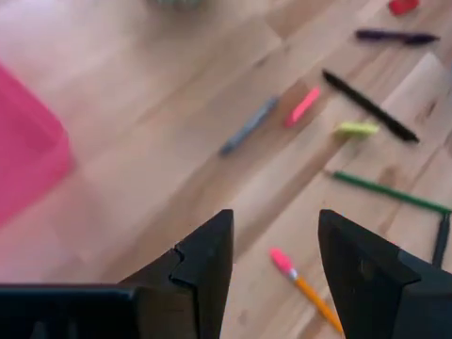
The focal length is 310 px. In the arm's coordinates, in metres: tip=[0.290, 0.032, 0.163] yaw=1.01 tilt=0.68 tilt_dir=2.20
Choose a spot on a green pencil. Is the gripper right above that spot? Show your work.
Green pencil: at (390, 191)
Going straight down, the gripper lands at: (208, 245)
Offset right in the picture ≈ 0.203 m
Offset up in the picture ≈ 0.062 m
Picture right, in the arm's axes = (cos(yaw), sin(yaw)) = (cos(1.01), sin(1.01)) = (0.532, 0.847)
Picture up, in the arm's axes = (-sin(yaw), cos(yaw)) = (-0.847, 0.532)
Move = offset right · picture right + offset up · picture up = 0.203 · (0.532, 0.847) + 0.062 · (-0.847, 0.532) = (0.055, 0.205) m
Target = tip + move = (0.290, 0.032) + (0.055, 0.205) = (0.345, 0.237) m
Length of the move = √(0.055² + 0.205²) = 0.212 m
Lined up (within 0.02 m)? 0.212 ≥ 0.02, so no
